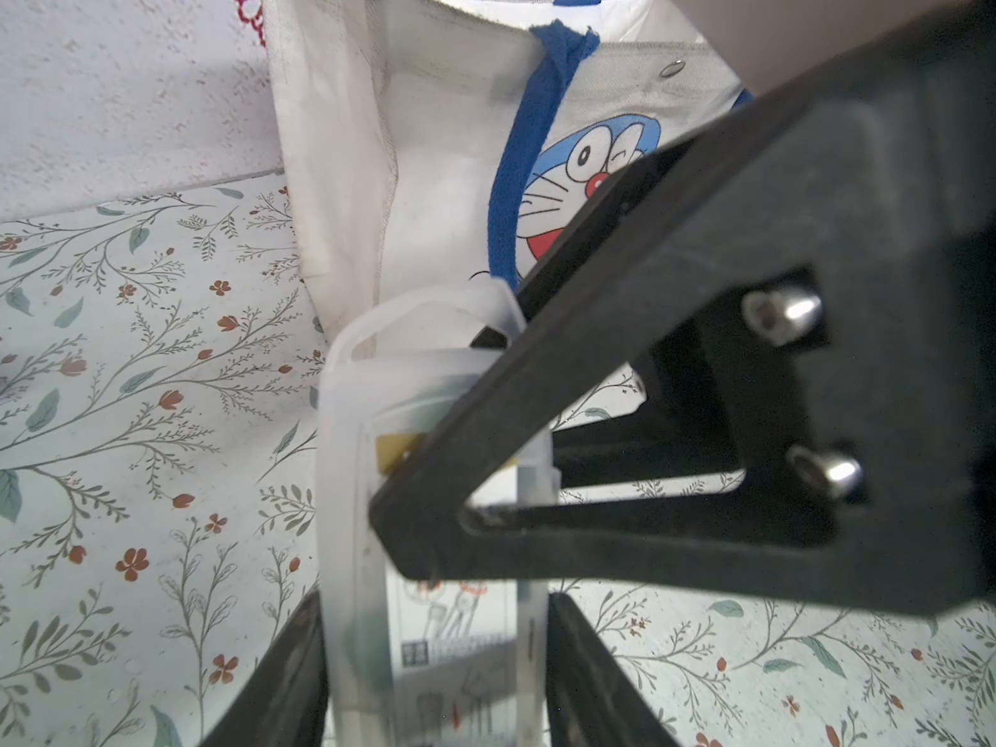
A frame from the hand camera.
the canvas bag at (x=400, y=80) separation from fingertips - 17.5 cm.
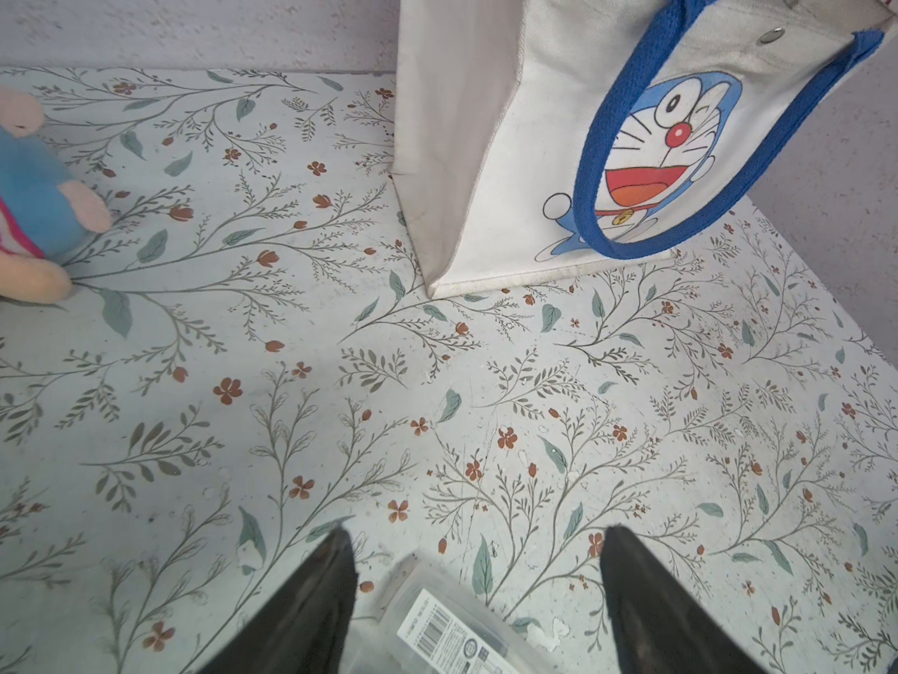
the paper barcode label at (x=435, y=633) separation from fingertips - 15.9 cm.
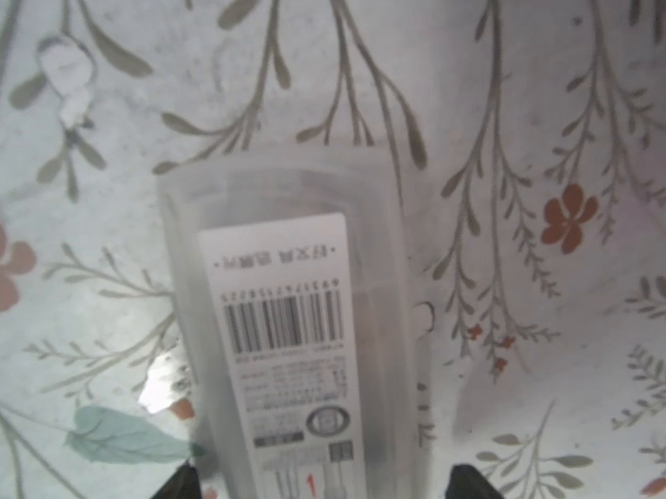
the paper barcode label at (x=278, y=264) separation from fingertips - 5.7 cm.
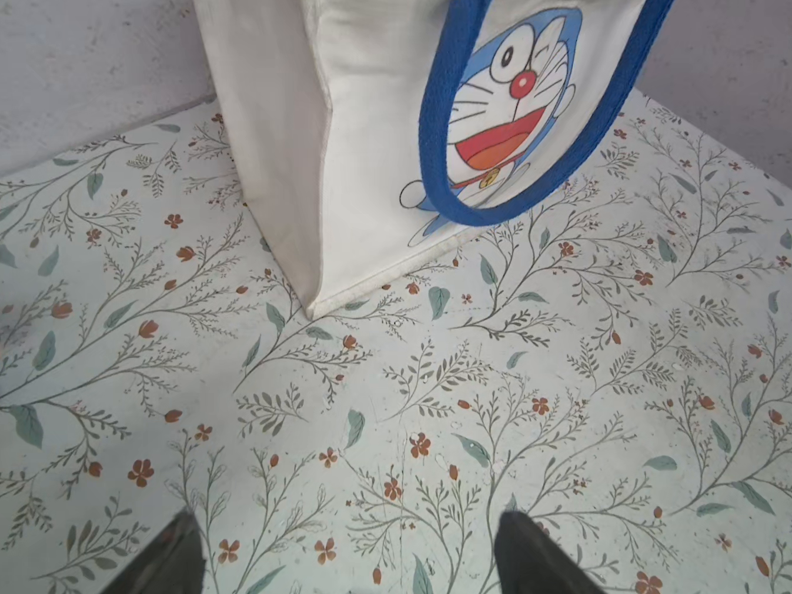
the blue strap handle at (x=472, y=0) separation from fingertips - 18.1 cm.
